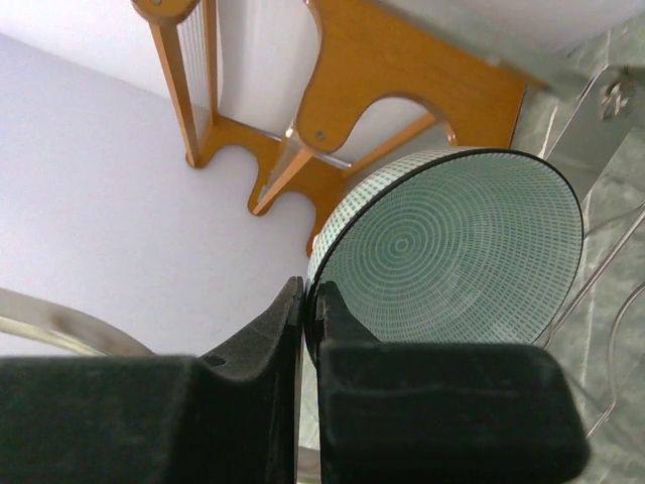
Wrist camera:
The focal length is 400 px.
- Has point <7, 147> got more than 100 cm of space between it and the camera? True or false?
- False
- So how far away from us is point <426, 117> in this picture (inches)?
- Approximately 19.2 in.
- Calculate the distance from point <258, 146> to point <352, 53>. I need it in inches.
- Close to 19.0 in.
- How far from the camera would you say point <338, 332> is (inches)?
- About 3.6 in from the camera.
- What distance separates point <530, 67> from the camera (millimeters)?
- Looks like 162 mm.
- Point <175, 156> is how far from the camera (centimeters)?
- Around 73.1 cm.
